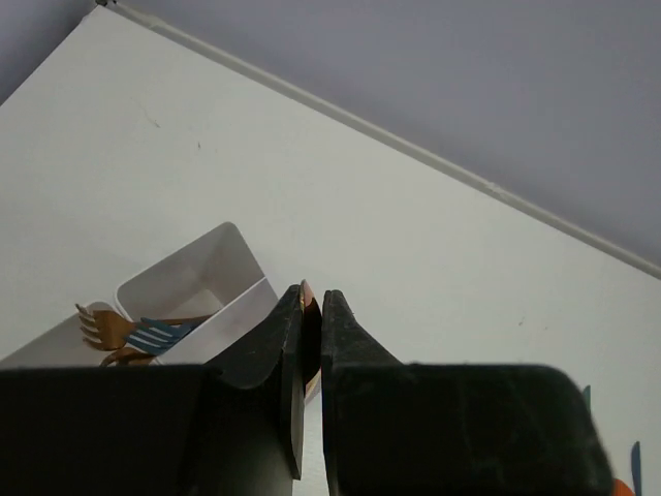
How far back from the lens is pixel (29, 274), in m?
0.345 m from the camera.

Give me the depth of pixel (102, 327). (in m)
It's about 0.212 m away.

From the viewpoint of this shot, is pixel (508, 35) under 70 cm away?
Yes.

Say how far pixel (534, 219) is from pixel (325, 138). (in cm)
I get 35.7 cm.

